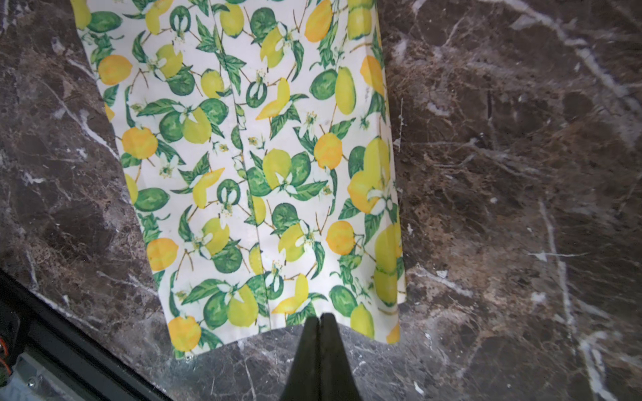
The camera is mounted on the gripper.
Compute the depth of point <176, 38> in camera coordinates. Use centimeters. 17.1
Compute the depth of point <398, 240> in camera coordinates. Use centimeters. 16.1
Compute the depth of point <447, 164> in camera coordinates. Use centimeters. 15.5
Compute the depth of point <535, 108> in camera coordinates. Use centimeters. 14.4
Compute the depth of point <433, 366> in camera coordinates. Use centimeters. 16.8
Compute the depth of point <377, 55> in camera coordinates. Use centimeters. 14.5
